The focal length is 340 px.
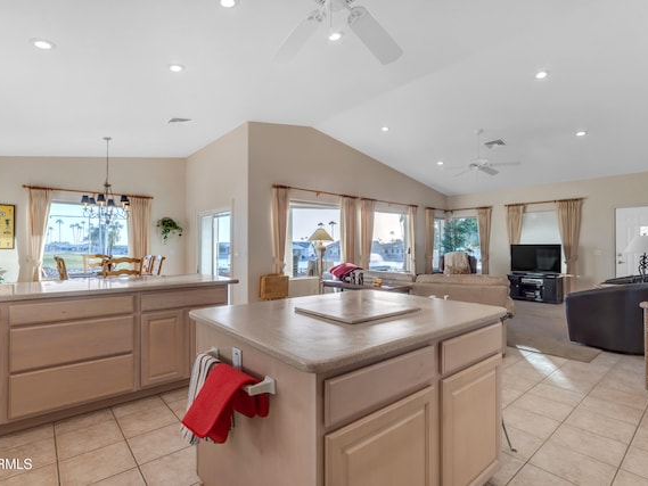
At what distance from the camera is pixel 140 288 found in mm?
2610

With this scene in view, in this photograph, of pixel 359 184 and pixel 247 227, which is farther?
pixel 359 184

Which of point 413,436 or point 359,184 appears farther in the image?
point 359,184

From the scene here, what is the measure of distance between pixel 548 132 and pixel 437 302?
5068mm

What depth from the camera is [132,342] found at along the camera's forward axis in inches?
102

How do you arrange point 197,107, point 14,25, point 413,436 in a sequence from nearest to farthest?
point 413,436 < point 14,25 < point 197,107

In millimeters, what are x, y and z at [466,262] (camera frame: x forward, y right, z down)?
(8145, 3346, 457)

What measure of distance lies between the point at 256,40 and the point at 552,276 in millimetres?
7369

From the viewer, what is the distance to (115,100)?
3991 mm

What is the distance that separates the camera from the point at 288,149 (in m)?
5.91

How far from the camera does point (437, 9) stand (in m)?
2.98

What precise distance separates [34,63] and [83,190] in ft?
12.4

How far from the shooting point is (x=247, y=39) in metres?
3.13

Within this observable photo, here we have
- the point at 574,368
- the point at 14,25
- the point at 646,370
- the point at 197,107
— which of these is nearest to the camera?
the point at 14,25

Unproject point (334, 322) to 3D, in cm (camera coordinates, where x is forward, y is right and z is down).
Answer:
(151, 4, 35)

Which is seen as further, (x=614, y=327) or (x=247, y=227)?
(x=247, y=227)

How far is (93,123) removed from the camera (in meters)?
4.61

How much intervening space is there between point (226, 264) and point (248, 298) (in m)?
1.27

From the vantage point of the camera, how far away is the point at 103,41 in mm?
2827

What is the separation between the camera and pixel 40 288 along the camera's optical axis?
2.43 m

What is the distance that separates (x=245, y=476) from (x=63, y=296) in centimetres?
184

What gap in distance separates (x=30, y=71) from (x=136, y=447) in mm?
3443

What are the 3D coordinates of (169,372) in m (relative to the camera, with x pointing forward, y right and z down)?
(2.78, -1.28, 1.07)
